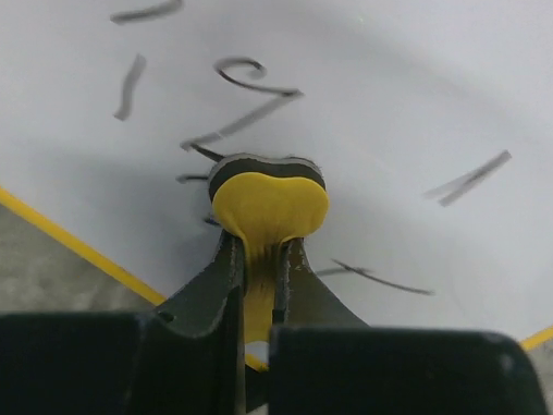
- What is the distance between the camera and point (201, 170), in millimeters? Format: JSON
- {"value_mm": 144}
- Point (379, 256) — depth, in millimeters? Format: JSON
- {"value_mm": 154}
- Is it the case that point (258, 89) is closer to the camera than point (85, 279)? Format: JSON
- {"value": true}
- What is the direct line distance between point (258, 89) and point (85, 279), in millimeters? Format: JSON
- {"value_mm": 116}
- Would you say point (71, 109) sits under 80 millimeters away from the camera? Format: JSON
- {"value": false}
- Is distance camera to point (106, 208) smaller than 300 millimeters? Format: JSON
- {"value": true}
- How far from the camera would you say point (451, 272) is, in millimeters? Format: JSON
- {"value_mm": 156}
